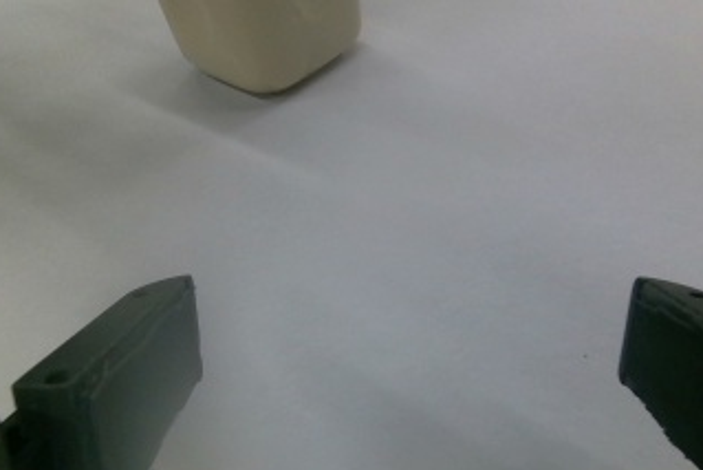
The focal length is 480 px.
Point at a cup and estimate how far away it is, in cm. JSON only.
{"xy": [265, 36], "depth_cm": 21.1}
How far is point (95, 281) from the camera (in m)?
0.175
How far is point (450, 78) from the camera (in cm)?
23.6
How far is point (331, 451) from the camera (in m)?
0.128
